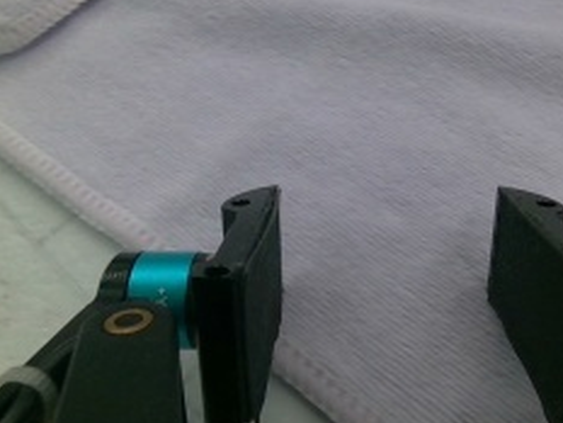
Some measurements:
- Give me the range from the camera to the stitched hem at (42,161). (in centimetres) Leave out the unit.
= 13.6
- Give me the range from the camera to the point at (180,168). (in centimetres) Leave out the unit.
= 13.1
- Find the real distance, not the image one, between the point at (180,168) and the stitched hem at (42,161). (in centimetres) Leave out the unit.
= 3.5
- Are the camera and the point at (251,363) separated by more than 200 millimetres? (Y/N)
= N
